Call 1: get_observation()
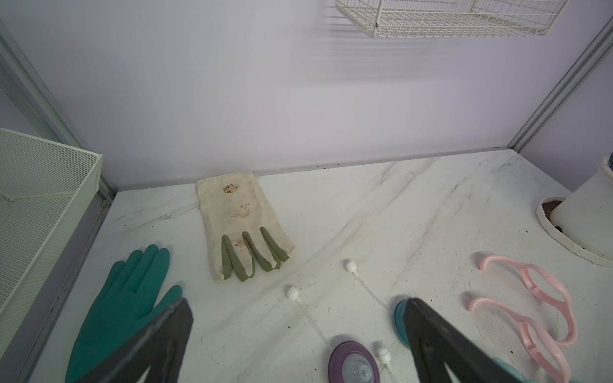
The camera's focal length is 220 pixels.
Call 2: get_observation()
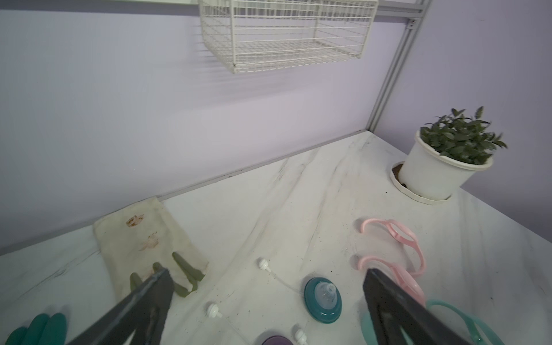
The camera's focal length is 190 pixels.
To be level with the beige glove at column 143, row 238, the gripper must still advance 23.6 cm.
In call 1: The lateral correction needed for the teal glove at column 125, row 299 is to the left.
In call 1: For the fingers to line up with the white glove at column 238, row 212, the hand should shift 13.0 cm left.
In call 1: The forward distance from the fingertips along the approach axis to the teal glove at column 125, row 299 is 15.1 cm.
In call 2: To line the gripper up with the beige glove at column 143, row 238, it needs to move 26.4 cm left.
